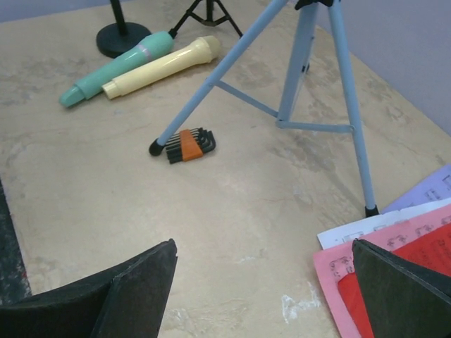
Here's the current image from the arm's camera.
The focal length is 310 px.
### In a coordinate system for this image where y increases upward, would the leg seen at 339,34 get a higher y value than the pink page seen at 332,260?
Yes

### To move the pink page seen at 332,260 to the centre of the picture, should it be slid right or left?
Left

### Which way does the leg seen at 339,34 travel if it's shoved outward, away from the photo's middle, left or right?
Right

